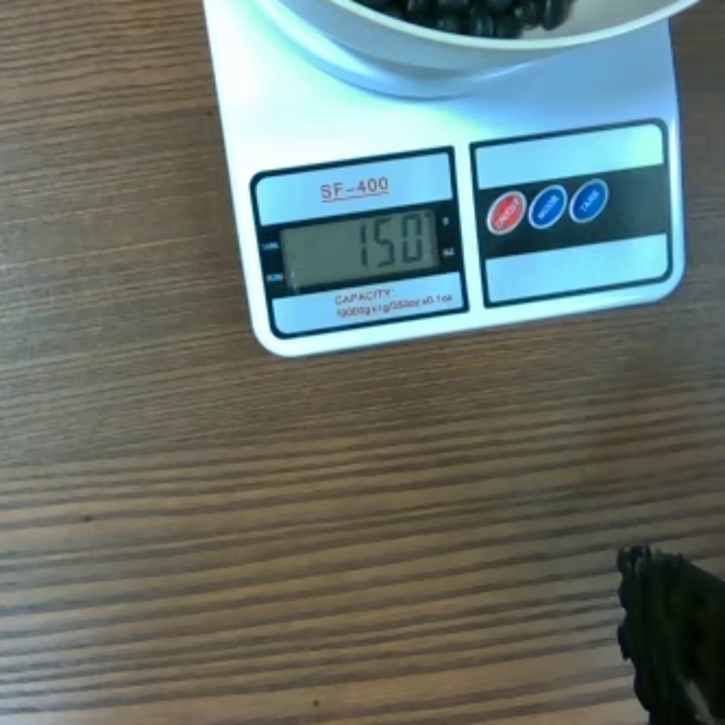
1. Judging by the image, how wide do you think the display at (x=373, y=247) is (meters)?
About 0.021 meters.
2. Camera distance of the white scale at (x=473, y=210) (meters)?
About 0.237 meters.
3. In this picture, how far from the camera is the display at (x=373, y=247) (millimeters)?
About 236 millimeters.
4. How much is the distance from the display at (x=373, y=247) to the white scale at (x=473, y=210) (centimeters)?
About 3.6 centimeters.
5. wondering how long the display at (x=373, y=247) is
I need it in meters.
About 0.052 meters.
